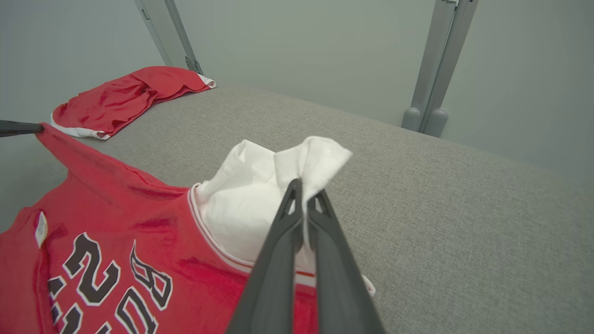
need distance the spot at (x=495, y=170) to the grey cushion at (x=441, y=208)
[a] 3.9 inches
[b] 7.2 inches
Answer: a
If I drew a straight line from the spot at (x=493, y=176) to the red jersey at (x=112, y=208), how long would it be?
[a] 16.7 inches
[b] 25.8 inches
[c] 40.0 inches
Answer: a
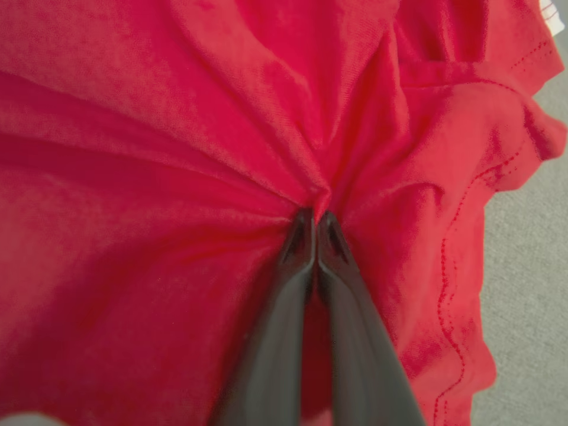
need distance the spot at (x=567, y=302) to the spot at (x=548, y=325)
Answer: 0.6 inches
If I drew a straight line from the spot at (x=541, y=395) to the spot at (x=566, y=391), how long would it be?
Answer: 0.9 inches
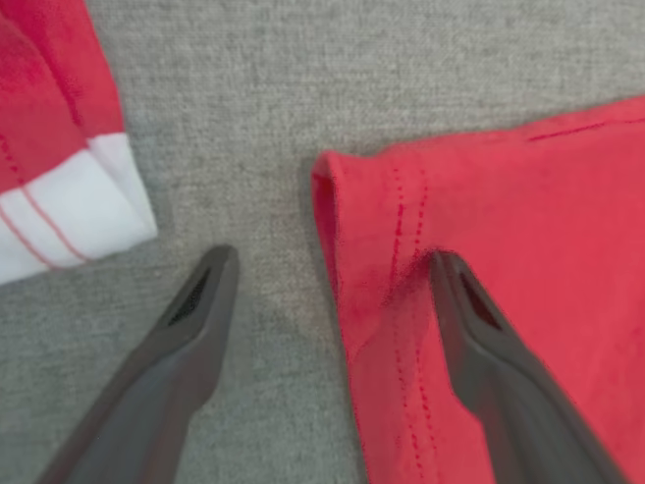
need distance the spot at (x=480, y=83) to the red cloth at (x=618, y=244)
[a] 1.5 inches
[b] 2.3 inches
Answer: b
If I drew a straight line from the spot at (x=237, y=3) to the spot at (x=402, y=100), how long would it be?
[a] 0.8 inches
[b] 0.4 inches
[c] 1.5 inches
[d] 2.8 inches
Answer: c
